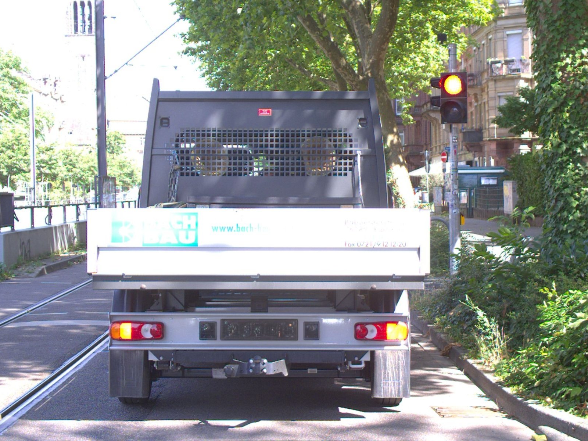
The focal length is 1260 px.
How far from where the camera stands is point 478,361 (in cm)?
1056

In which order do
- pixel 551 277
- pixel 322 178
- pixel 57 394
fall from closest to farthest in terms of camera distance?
pixel 57 394 < pixel 322 178 < pixel 551 277

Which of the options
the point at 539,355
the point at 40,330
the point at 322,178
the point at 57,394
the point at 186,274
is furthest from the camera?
the point at 40,330

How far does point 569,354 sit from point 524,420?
53 centimetres

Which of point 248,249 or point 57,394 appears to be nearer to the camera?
point 248,249

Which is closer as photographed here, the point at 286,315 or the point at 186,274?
the point at 186,274

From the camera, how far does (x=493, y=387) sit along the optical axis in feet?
31.6

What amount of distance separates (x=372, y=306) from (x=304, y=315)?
0.64m

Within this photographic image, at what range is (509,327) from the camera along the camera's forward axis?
37.3 feet

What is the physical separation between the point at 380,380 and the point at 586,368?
1.40 metres

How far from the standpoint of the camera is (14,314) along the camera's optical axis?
15.8 meters

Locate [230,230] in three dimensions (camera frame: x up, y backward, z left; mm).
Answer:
(-61, -7637, 387)

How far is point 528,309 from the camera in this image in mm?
11015

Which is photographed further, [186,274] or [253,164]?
[253,164]

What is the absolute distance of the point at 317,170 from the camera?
32.9ft

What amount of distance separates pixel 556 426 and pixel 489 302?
437 centimetres

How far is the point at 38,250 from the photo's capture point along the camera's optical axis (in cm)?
2437

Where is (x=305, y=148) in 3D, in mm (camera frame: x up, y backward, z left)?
(572, -10024, -90)

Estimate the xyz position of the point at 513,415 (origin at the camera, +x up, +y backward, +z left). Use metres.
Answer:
(-1.33, -8.64, -1.50)

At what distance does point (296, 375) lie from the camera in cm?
882

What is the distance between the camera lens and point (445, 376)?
406 inches

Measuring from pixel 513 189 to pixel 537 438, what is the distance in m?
46.8

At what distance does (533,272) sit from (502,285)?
33 centimetres
